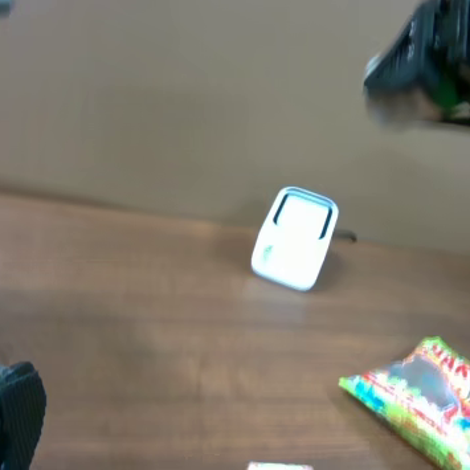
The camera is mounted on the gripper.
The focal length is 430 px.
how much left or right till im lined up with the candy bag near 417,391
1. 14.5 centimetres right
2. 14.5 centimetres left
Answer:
1. 14.5 centimetres right
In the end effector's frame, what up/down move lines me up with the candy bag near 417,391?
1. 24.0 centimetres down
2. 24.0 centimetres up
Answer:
1. 24.0 centimetres down
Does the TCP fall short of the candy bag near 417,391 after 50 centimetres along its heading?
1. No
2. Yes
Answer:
1. No
